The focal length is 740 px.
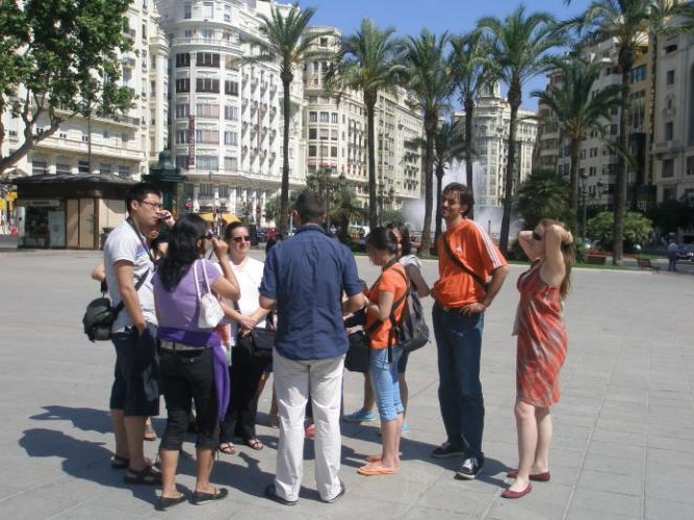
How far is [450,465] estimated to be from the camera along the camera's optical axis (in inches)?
202

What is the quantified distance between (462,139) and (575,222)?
56.2 feet

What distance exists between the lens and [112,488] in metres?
4.57

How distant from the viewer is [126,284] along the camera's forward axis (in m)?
4.42

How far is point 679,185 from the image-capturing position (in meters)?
76.5

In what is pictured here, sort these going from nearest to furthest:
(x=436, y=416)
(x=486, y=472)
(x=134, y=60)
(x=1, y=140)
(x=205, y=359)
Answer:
(x=205, y=359) < (x=486, y=472) < (x=436, y=416) < (x=1, y=140) < (x=134, y=60)

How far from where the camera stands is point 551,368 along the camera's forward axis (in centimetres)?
453

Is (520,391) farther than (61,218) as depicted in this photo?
No

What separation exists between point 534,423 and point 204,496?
6.75 ft

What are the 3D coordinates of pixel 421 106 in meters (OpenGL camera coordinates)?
(3.66, 7.49, -35.95)

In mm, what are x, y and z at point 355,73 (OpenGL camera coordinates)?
(411, 9177, -36248)

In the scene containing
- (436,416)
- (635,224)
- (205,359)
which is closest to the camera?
(205,359)

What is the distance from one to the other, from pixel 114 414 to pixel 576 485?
3058 mm

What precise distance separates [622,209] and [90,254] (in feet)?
76.0

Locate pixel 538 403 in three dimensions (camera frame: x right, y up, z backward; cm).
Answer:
(118, -88, -454)

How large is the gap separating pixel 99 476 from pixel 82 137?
63.0 m

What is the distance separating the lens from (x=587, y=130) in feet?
115

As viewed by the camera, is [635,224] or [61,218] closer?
[61,218]

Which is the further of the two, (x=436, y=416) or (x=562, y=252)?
(x=436, y=416)

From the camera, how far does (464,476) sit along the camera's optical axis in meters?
4.82

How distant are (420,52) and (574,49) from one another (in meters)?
7.05

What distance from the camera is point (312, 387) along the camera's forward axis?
4.31 metres

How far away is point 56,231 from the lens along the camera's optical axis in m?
36.3
